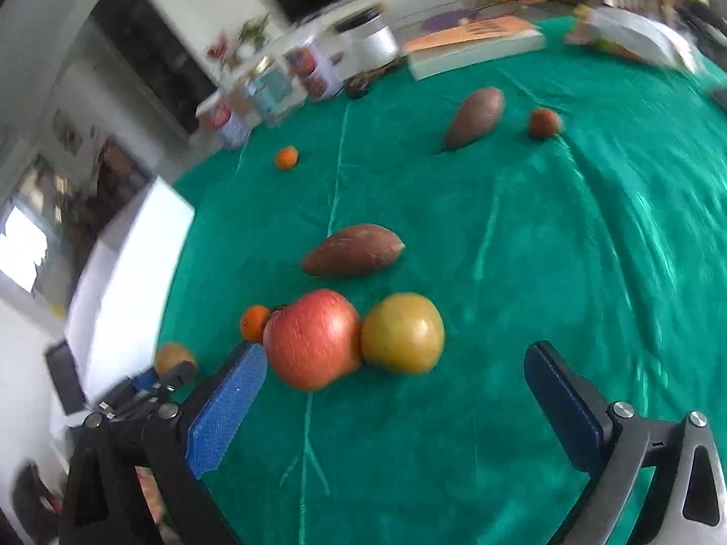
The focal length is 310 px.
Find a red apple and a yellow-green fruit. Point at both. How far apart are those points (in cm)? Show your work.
Red apple: at (313, 341), depth ≈ 17.2 cm
Yellow-green fruit: at (403, 333), depth ≈ 16.8 cm
Gap in the image plane ≈ 5.2 cm
Depth gap = 17.2 - 16.8 = 0.4 cm
Total distance = √(gap in the image plane² + depth gap²) = √(5.2² + 0.4²) = 5.2 cm
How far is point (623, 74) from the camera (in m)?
0.27
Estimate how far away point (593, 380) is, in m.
0.15
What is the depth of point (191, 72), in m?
2.29
